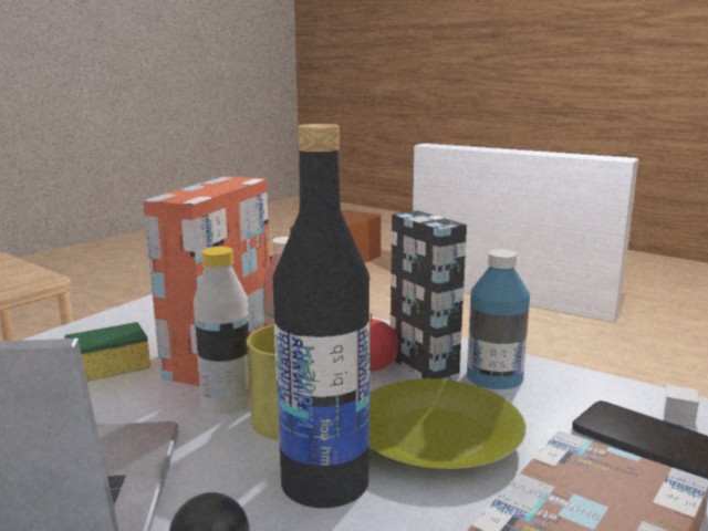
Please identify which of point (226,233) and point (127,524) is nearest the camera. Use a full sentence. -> Between point (226,233) and point (127,524), the lens is nearest to point (127,524).
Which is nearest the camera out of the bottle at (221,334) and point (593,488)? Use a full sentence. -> Between the bottle at (221,334) and point (593,488), the lens is nearest to point (593,488).
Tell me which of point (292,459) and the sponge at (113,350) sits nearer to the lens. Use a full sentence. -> Of the two, point (292,459) and the sponge at (113,350), the one nearest the camera is point (292,459).
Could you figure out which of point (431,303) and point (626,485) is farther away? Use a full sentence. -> Of the pair point (431,303) and point (626,485), the one farther out is point (431,303).
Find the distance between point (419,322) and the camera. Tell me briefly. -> Point (419,322) sits 746 mm from the camera.
